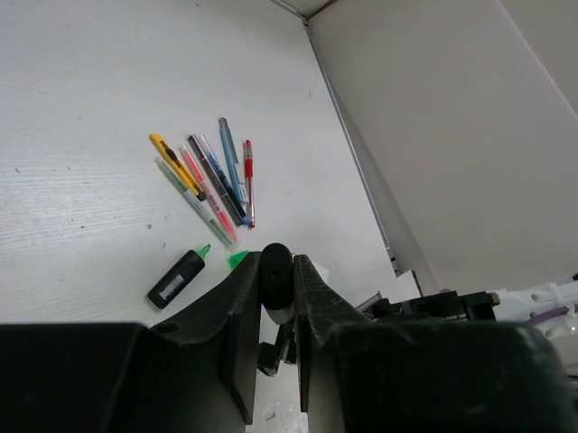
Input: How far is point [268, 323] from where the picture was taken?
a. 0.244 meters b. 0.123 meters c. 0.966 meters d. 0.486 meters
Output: d.
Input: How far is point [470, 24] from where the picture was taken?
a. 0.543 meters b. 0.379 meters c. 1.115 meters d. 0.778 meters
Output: d.
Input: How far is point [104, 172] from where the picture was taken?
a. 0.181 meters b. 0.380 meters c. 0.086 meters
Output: b.
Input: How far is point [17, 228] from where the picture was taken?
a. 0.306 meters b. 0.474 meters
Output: a.
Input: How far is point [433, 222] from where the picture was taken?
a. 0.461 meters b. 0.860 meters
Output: b.
